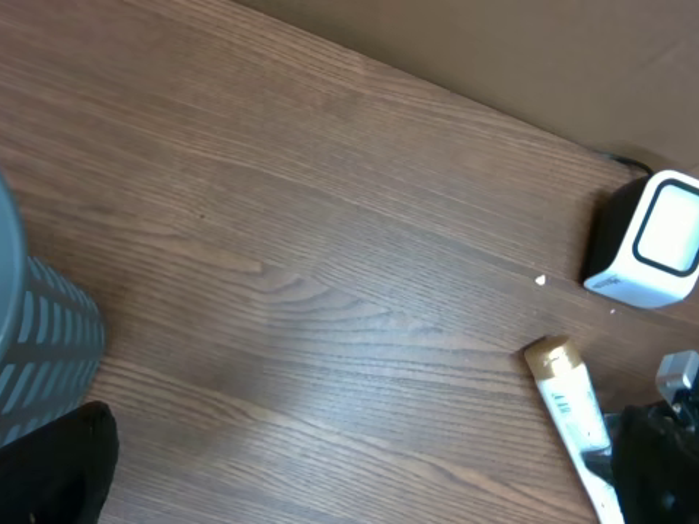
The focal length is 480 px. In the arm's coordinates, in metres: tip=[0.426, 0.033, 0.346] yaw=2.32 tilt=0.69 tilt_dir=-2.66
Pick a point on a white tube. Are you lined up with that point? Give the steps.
White tube: at (558, 368)
Spot straight below the gripper: (275, 377)
Error right in the image: about 0.259 m
Error up in the image: about 0.009 m
Image right, in the arm's axes = (cos(yaw), sin(yaw)) = (cos(2.32), sin(2.32)) = (-0.681, 0.732)
Image up, in the arm's axes = (-sin(yaw), cos(yaw)) = (-0.732, -0.681)
Move = error right * image right + error up * image up = 0.259 * (-0.681, 0.732) + 0.009 * (-0.732, -0.681) = (-0.183, 0.183) m
Target = tip + move = (0.426, 0.033) + (-0.183, 0.183) = (0.243, 0.216) m
Length of the move = sqrt((-0.183)^2 + 0.183^2) = 0.259 m
Lined up (within 0.02 m)? 0.259 >= 0.02, so no
